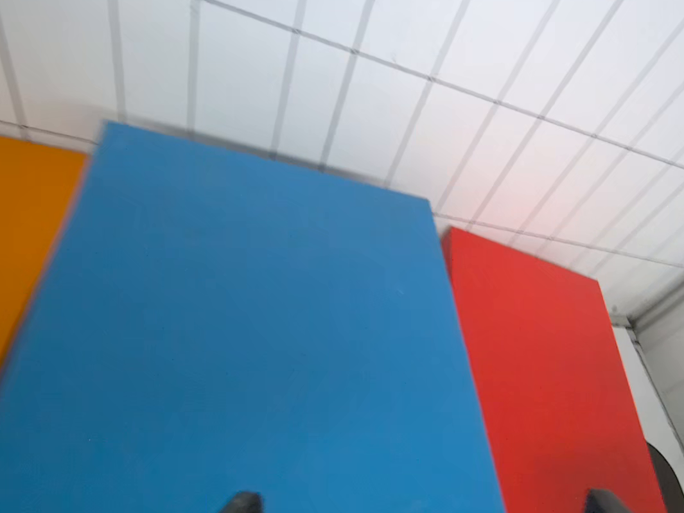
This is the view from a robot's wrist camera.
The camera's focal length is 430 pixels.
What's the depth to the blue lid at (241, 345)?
26.5cm
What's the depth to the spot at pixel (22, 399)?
22.3cm
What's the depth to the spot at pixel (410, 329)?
30.0cm
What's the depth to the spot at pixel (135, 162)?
33.3cm
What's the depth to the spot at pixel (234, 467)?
22.3cm
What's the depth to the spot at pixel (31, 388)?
22.6cm
